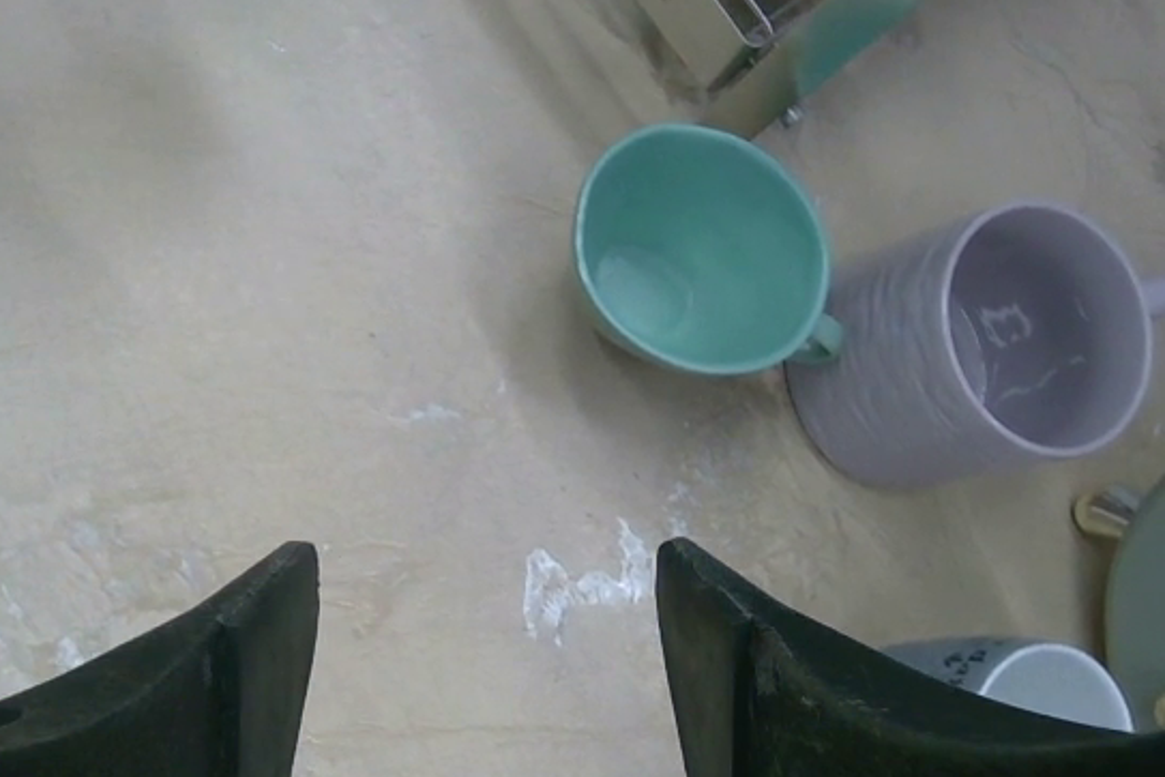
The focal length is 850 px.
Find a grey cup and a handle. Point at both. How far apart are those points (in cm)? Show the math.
Grey cup: at (1000, 327), depth: about 35.0 cm
Handle: at (829, 335), depth: about 30.6 cm
Difference in the image plane: about 9.1 cm
Depth difference = 35.0 - 30.6 = 4.4 cm
Distance = sqrt(difference in the image plane^2 + depth difference^2) = sqrt(9.1^2 + 4.4^2) = 10.1 cm
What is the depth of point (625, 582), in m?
0.332
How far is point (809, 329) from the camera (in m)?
0.292
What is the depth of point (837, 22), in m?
0.254
